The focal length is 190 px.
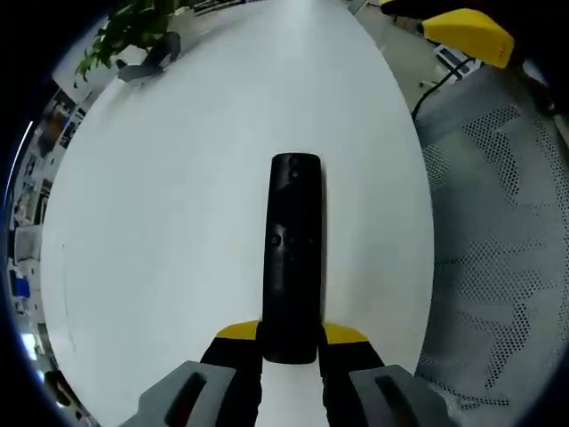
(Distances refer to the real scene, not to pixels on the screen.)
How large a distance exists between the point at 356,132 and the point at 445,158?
0.096 meters

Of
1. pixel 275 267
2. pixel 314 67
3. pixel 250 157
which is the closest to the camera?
pixel 275 267

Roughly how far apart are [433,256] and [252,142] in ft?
0.638

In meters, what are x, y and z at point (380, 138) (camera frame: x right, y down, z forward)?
(0.085, -0.088, 0.156)

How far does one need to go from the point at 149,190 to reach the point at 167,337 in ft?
0.502

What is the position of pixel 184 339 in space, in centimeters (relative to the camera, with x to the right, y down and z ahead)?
(-9.9, 10.1, 12.7)

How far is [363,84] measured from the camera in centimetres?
17.6

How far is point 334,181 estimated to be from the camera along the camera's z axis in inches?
5.85

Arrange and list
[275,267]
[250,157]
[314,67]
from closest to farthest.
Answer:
[275,267]
[250,157]
[314,67]

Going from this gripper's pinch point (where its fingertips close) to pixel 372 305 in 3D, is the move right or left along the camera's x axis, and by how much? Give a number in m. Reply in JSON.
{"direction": "right", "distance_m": 0.064}

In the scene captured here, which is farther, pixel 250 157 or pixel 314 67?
pixel 314 67

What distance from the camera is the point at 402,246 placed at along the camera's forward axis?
135 millimetres

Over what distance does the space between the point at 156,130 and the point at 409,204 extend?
0.308 m

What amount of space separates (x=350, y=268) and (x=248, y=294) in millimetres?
80

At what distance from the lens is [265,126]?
0.538 ft

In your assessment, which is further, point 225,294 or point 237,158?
point 237,158

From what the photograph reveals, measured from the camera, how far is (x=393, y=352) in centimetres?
11.6

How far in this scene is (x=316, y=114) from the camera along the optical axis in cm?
16.5

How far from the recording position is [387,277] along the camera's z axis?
0.430ft

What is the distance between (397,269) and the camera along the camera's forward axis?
0.432ft

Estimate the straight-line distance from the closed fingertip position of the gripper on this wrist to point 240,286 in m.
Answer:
0.040

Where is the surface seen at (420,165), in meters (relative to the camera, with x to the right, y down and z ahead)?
(0.126, -0.063, 0.149)

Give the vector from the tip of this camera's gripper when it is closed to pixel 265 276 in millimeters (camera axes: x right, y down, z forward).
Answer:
(-15, -21, -11)

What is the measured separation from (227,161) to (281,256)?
10.5 centimetres

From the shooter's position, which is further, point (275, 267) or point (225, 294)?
point (225, 294)

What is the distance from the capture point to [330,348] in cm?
7.6

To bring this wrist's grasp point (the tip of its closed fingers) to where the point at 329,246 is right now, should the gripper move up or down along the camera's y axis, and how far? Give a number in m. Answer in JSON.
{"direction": "up", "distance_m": 0.036}
